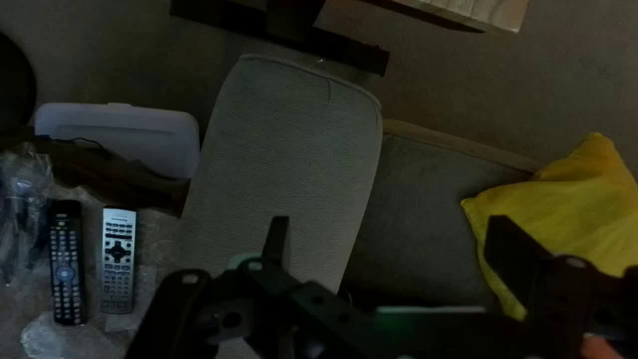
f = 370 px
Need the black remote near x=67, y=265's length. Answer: I make the black remote near x=67, y=265 about 8.2 inches.
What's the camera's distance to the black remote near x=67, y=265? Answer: Its depth is about 23.3 inches.
